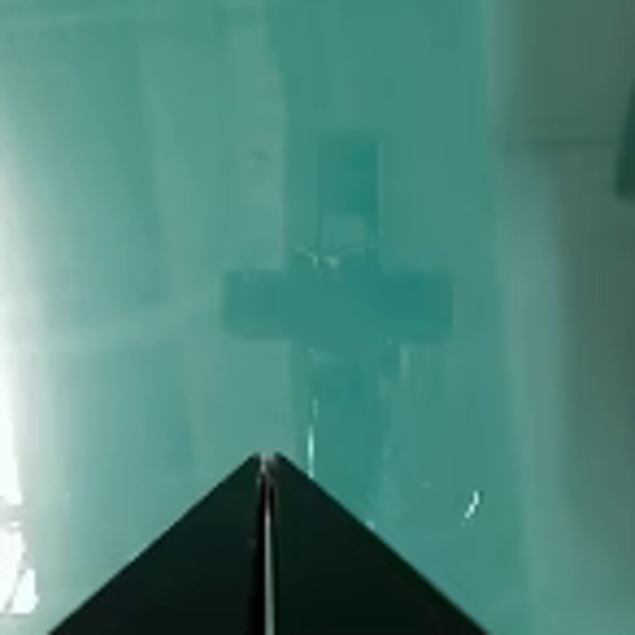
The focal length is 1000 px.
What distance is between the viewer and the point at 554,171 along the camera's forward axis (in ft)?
1.21

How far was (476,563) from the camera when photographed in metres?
0.39

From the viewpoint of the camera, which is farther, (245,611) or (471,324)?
(471,324)

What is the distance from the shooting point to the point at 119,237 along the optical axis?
0.37 metres

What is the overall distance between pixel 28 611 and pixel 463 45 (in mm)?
273

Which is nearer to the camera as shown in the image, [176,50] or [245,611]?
[245,611]

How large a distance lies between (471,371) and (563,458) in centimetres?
4.8

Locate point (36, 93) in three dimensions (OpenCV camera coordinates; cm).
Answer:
(-10.4, -8.4, 36.4)

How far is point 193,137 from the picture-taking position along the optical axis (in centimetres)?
36.6

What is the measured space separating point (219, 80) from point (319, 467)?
0.15 meters

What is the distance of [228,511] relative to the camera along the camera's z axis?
142 mm

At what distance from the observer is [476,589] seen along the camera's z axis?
393 mm

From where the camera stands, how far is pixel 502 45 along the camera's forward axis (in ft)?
1.19

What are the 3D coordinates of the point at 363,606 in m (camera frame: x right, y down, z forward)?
(0.005, 0.033, 0.114)

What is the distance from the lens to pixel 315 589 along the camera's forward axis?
0.395 feet

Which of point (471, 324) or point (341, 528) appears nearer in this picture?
point (341, 528)

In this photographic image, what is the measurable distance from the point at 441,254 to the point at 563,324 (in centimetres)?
5.1

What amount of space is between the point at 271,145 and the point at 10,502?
17.2 cm

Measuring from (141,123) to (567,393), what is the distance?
7.33 inches

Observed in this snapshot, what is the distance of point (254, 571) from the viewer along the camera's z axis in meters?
0.13

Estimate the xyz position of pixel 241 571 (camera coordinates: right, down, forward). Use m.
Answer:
(-0.010, 0.033, 0.126)
